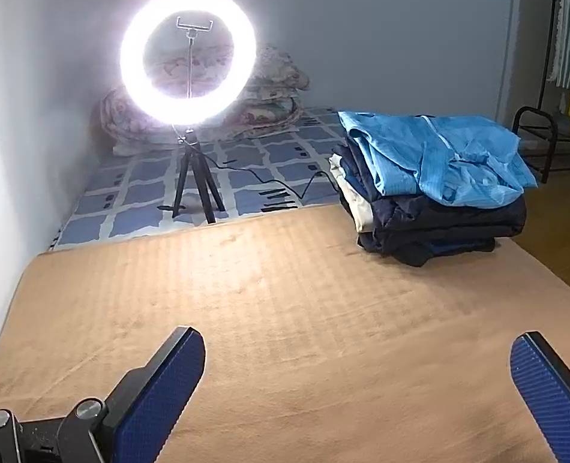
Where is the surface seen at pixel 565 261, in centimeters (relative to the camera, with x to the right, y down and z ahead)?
(99.1, 11.1, 104.2)

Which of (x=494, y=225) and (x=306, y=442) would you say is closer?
(x=306, y=442)

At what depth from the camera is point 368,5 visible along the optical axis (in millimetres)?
1500

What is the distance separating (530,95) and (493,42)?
51.7 cm

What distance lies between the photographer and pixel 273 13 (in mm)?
1442

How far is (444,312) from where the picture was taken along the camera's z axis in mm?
489

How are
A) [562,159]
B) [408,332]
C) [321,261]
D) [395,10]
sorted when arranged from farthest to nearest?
[562,159]
[395,10]
[321,261]
[408,332]

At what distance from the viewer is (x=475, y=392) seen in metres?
0.37

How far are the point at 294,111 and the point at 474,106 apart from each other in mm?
1270

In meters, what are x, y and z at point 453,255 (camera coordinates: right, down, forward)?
(0.297, 0.043, 0.606)

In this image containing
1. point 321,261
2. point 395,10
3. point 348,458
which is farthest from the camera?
point 395,10

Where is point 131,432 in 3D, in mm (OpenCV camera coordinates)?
(-38, 46, 72)

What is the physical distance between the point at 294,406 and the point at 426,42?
1.88m

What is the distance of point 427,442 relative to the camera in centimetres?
32.3

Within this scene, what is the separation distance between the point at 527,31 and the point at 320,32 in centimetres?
137.1

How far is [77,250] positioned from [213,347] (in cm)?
40.8

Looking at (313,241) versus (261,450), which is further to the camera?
(313,241)

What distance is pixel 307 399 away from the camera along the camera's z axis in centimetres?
39.1

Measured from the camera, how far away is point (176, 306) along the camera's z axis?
53.7cm

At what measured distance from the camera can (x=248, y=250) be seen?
65.5 cm

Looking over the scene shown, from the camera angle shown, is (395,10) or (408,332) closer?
(408,332)

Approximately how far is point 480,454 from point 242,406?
267 millimetres

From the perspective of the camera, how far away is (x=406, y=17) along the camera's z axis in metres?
1.56
